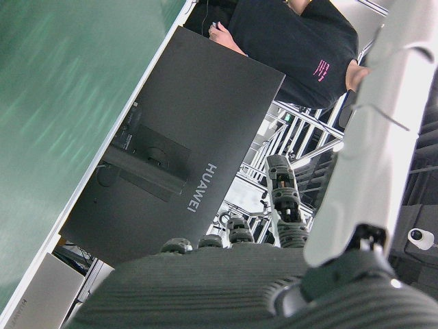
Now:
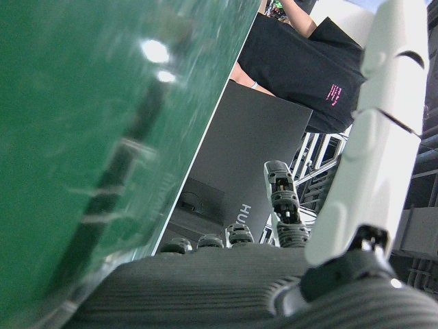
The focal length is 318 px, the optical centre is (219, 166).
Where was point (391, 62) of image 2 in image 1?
moved
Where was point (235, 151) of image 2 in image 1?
[205, 110]
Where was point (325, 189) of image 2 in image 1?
on the gripper
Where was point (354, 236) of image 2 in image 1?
moved
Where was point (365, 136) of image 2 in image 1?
on the gripper
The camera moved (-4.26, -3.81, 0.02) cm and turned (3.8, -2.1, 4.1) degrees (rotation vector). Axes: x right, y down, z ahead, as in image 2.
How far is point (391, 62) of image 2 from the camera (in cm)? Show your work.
Match in image 1: it moved, so can't triangulate
Depth ≈ 8.0 cm
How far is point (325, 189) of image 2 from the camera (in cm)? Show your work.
Match in image 1: it moves with the camera, so can't triangulate
Depth ≈ 8.3 cm
